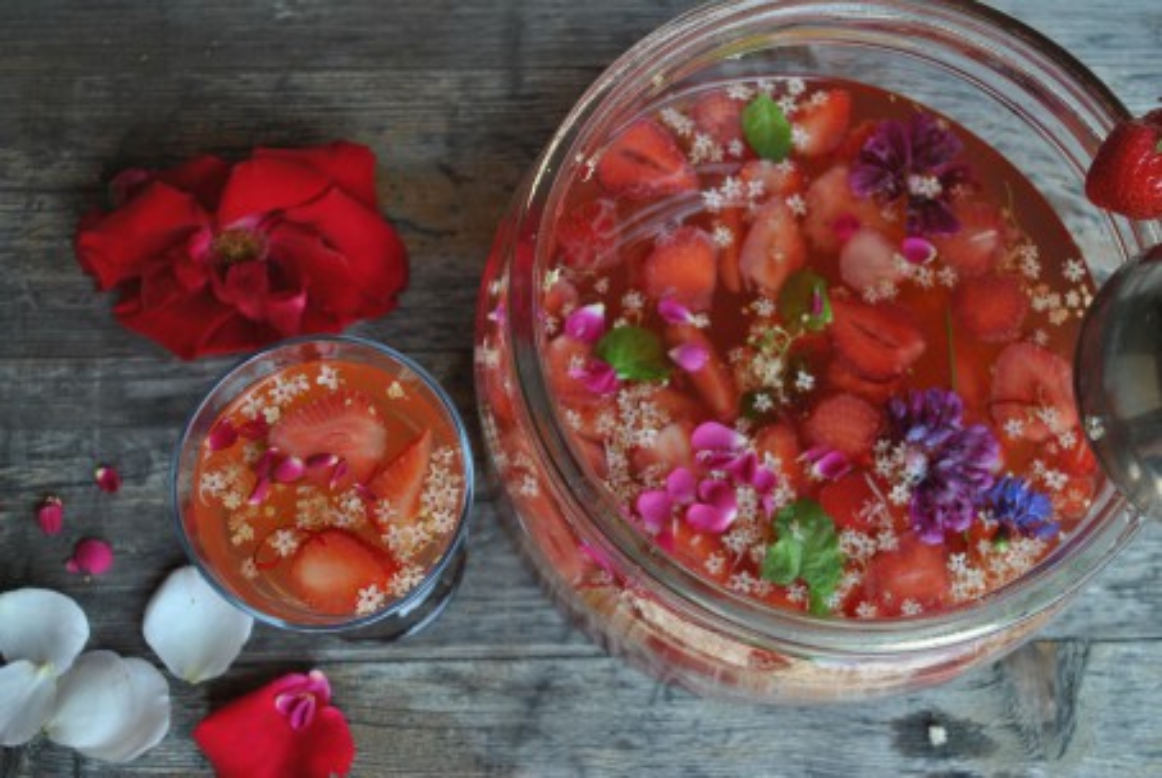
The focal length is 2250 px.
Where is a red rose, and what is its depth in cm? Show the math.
Location: (246, 249)
Edge pixels: (80, 262), (397, 236)
Size in pixels = √((397 − 80)² + (262 − 236)²) = 318 px
Physical size ≈ 9.2 cm
Distance from the camera = focal length × physical size ÷ size in pixels = 2250 × 9.2 ÷ 318 = 65.1 cm
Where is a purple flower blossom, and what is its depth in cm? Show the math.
Location: (943, 461)
Edge pixels: (927, 390), (955, 531)
Size in pixels = √((955 − 927)² + (531 − 390)²) = 144 px
Physical size ≈ 3.8 cm
Distance from the camera = focal length × physical size ÷ size in pixels = 2250 × 3.8 ÷ 144 = 59.4 cm
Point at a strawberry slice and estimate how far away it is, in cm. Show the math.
Location: (336, 433)
Edge pixels: (275, 426), (385, 441)
Size in pixels = √((385 − 275)² + (441 − 426)²) = 111 px
Physical size ≈ 3.1 cm
Distance from the camera = focal length × physical size ÷ size in pixels = 2250 × 3.1 ÷ 111 = 62.8 cm
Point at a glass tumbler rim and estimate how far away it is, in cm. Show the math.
Location: (339, 620)
Edge pixels: (185, 423), (461, 546)
Size in pixels = √((461 − 185)² + (546 − 423)²) = 302 px
Physical size ≈ 8.3 cm
Distance from the camera = focal length × physical size ÷ size in pixels = 2250 × 8.3 ÷ 302 = 61.8 cm
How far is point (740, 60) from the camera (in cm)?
62.6
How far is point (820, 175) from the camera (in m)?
0.624
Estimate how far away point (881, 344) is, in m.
0.610
